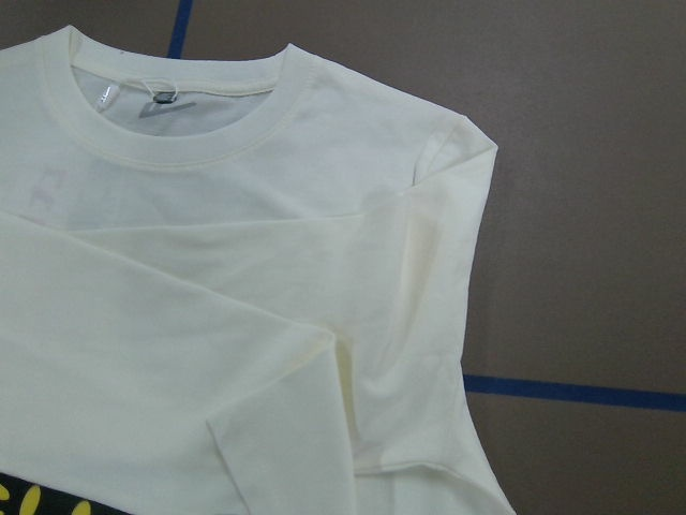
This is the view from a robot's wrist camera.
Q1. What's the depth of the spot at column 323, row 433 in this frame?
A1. I'd say 28.3 cm.

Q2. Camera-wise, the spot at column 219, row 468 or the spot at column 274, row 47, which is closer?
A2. I'd say the spot at column 219, row 468.

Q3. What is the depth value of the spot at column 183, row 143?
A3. Its depth is about 34.3 cm.

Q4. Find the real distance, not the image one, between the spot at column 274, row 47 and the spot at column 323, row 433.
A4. Roughly 27.1 cm.

